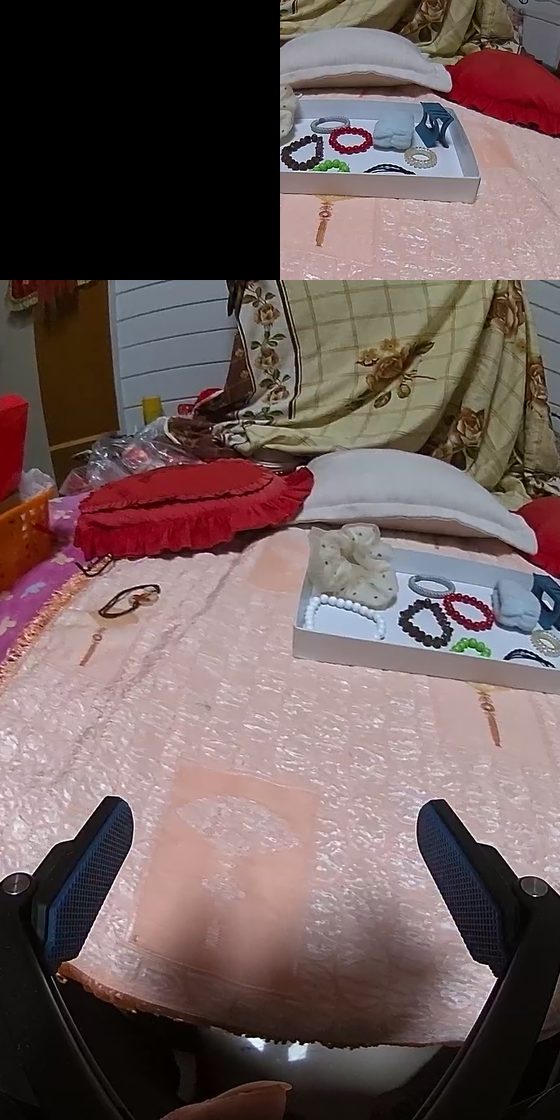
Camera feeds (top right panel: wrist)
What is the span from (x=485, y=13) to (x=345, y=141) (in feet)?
2.994

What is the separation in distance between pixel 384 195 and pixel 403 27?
0.912 metres

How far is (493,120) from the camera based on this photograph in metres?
0.567

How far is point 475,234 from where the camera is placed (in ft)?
0.935

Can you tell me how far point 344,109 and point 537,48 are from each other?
113.7 cm

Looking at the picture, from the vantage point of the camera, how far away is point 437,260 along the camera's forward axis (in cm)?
24.9

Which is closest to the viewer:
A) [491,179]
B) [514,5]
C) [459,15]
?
[491,179]

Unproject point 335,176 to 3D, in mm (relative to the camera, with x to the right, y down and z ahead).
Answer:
(-87, 36, 305)

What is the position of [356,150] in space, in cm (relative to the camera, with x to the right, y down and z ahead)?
(-8.1, 1.2, 39.0)

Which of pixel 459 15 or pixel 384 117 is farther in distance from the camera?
pixel 459 15

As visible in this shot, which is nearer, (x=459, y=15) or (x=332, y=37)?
(x=332, y=37)

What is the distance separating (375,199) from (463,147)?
149mm

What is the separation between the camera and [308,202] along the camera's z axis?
0.296 meters

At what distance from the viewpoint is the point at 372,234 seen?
0.876 feet

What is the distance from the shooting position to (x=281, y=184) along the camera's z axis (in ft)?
0.988

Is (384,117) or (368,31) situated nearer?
(384,117)

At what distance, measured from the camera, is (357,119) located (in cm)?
49.1

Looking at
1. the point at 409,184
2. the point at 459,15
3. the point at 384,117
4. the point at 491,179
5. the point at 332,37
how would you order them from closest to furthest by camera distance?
1. the point at 409,184
2. the point at 491,179
3. the point at 384,117
4. the point at 332,37
5. the point at 459,15

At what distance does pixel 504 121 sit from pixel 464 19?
26.59 inches

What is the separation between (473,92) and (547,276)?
0.440 meters

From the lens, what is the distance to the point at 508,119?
1.872 ft

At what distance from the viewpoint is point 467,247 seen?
10.54 inches

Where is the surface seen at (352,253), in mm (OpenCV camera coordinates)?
(-58, 95, 243)
